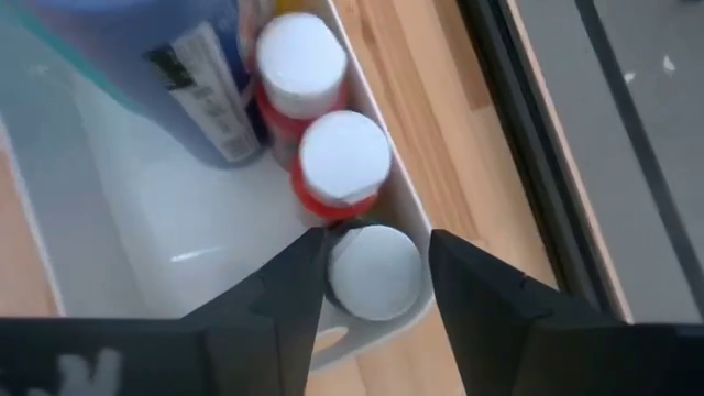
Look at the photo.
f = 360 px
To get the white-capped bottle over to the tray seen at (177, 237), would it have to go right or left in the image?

left

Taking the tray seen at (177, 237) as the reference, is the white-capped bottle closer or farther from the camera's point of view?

closer

